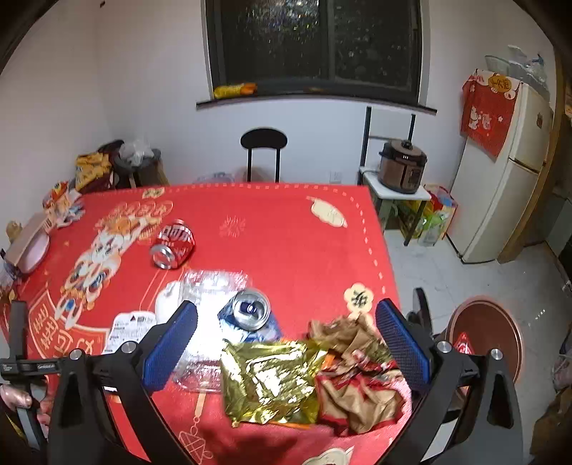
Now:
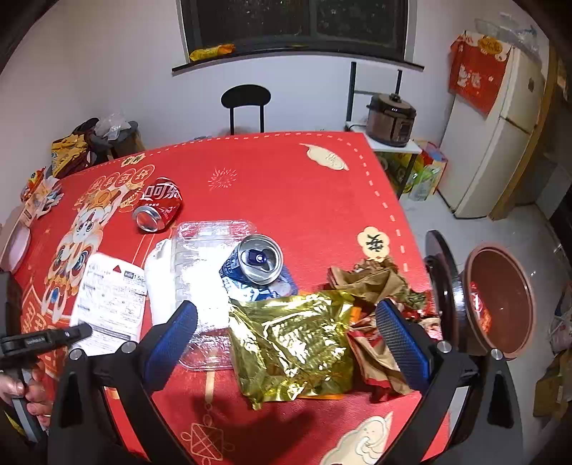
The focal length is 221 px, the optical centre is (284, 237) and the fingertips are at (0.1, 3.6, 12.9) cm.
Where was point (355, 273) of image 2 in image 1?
[330, 327]
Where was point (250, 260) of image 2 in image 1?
[242, 310]
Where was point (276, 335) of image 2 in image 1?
[256, 371]
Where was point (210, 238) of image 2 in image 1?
[212, 286]
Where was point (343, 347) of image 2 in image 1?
[313, 386]
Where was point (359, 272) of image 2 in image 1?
[334, 327]
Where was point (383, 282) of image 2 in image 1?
[352, 338]
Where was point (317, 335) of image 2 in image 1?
[291, 375]
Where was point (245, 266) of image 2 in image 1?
[238, 314]
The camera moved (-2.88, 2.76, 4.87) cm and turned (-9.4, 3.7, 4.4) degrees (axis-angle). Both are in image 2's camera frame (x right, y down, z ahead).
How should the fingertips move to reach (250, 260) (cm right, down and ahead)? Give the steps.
Same point in image 1: (242, 310)
Lens distortion: small
Without the rotation = (242, 310) rotated by (9.4, -3.7, -4.4) degrees = (233, 276)
Shift in x = 233 − 250 = -17 px
Pixels from centre = 233 − 284 = -51 px
Depth = (focal length × move right − pixels from centre × move ahead) / shift = (221 × (-2.88) − (-51) × 4.87) / (-17) = (-636.48 − (-248.37)) / (-17) = -388.11 / (-17) = 22.8 cm
Right of the camera = (x − centre x) × depth / focal length = (250 − 284) × 22.8 / 221 = -3.5 cm
Down from the camera = (y − centre y) × depth / focal length = (260 − 237) × 22.8 / 221 = 2.4 cm
Offset = (right, down, depth) − fingertips = (-3.5, 2.4, 22.8) − (0.1, 3.6, 12.9) = (-3.6, -1.2, 9.9) cm
Would closing now pinch that exact spot? no
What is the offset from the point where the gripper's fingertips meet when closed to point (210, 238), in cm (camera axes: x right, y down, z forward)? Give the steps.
Same point in image 1: (212, 286)
Lens distortion: too large to triangulate
Estimated depth ≈ 26.8 cm
Right of the camera ≈ -9.4 cm
Down from the camera ≈ 0.0 cm
Offset = (right, down, depth) − fingertips = (-9.4, 0.0, 26.8) − (0.1, 3.6, 12.9) = (-9.5, -3.6, 13.9) cm
Would closing now pinch that exact spot? no
